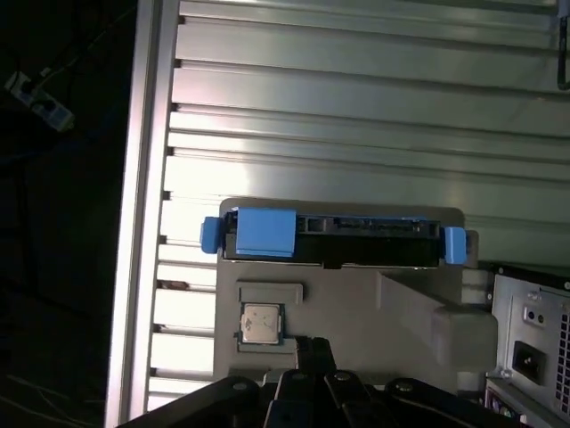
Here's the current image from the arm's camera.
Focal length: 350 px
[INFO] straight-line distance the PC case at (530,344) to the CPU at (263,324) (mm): 217
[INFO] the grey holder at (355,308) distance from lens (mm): 311
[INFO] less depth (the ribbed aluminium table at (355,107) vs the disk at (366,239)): disk
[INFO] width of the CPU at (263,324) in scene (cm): 3.7
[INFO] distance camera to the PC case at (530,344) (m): 0.280
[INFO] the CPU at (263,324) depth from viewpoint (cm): 30.0
